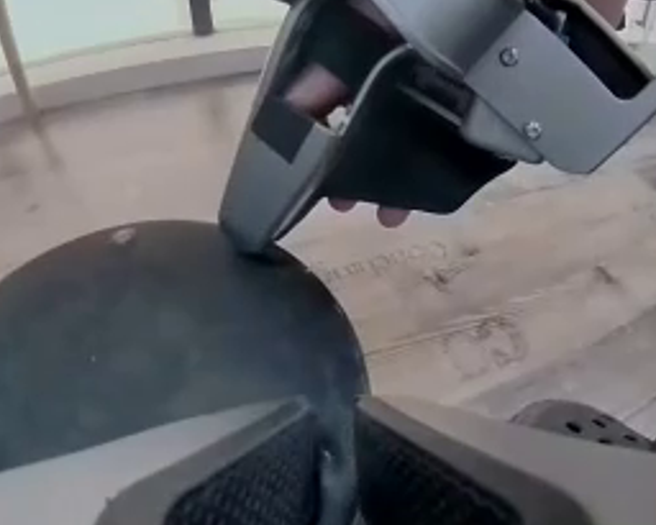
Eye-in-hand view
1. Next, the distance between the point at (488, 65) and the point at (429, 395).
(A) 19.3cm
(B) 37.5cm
B
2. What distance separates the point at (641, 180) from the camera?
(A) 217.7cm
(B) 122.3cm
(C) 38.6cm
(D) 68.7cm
D
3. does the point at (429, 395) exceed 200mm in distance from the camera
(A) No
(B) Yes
B
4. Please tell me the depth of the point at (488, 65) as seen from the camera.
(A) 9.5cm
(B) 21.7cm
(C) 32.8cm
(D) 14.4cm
A
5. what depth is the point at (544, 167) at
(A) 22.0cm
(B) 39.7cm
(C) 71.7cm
C
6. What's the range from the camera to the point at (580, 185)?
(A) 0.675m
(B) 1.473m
A
